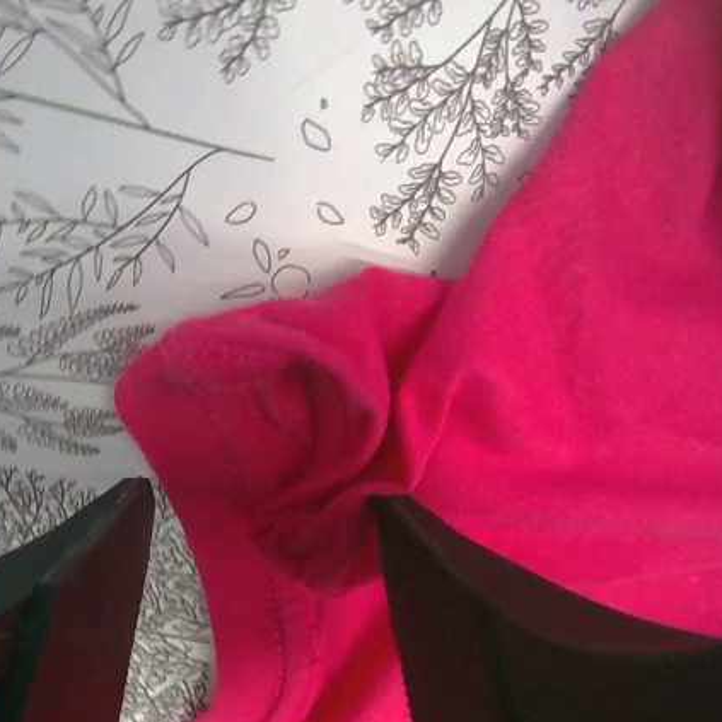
Operator: Could you work out how far sideways the hand needs to shift to line up with the fabric at (598, 401)?
A: left 7 cm
B: right 7 cm
Robot: B
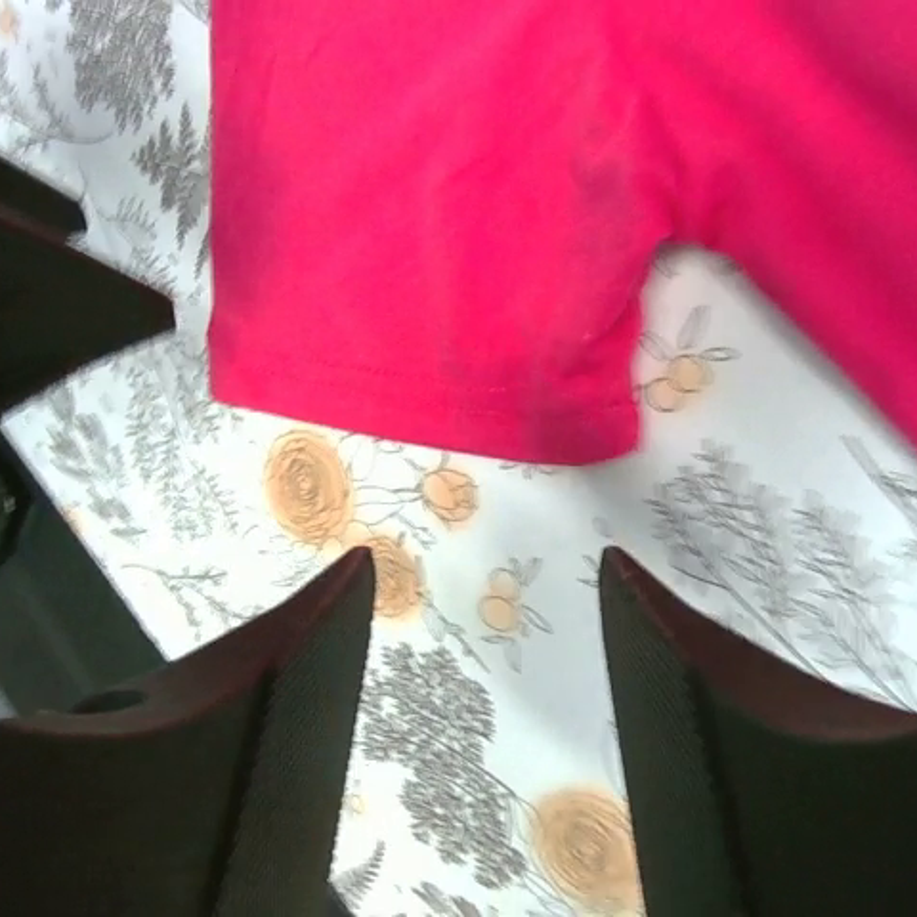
Operator: Could you work out how far sideways the hand needs to shift to line up with the fabric at (455, 186)? (in centimeters)
Robot: Left 1 cm.
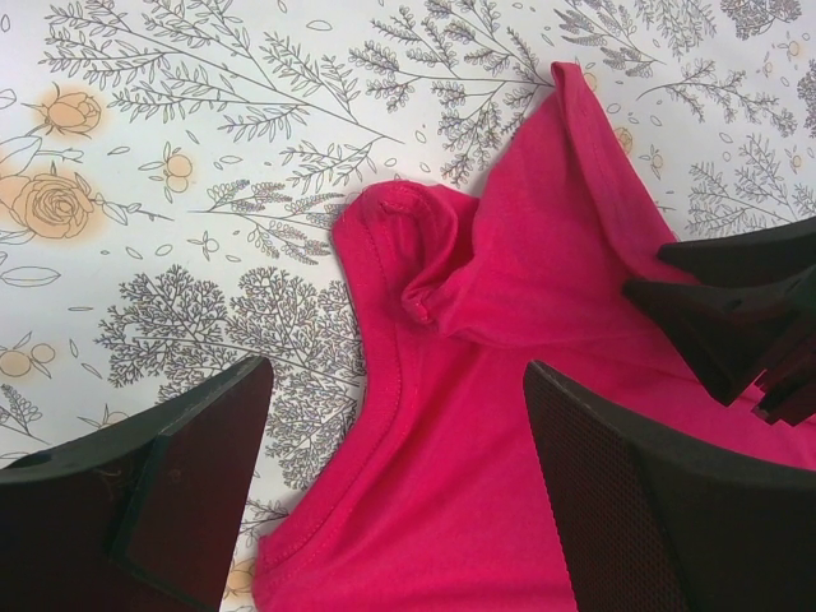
Operator: Could you work out how far sideways the hand needs to shift to line up with the floral cloth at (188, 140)?
A: left 9 cm
B: right 9 cm
Robot: A
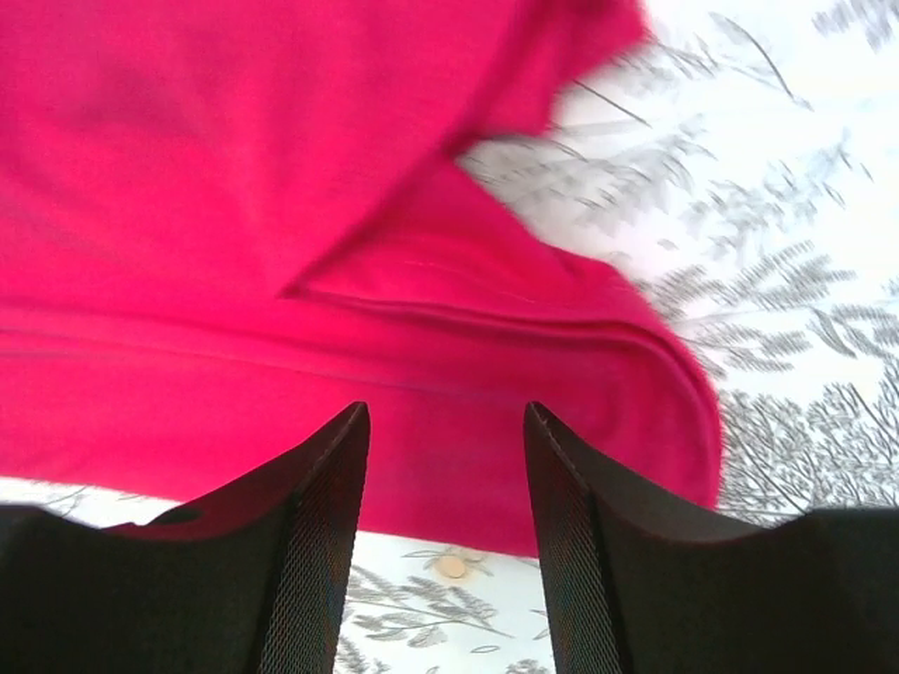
Operator: Could you work out how far sideways the hand needs to shift to line up with the fabric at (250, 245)?
A: left 6 cm
B: right 6 cm
Robot: A
